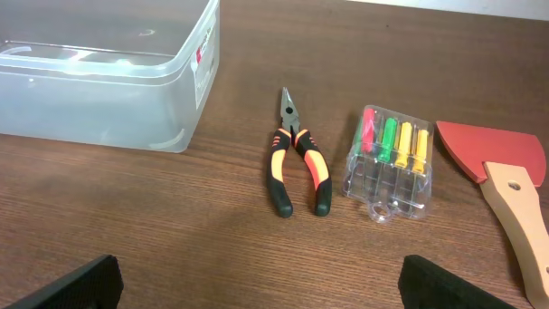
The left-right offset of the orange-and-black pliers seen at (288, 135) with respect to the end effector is 0.029 m right.
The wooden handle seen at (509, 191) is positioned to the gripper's right.
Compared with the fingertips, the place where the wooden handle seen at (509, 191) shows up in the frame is higher.
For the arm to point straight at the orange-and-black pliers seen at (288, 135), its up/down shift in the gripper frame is 0.023 m down.
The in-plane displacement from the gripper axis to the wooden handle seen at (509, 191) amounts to 0.214 m right and 0.055 m down.
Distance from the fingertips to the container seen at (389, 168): 0.208 m.
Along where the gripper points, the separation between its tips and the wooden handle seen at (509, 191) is 0.144 m.
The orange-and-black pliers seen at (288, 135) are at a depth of 0.283 m.
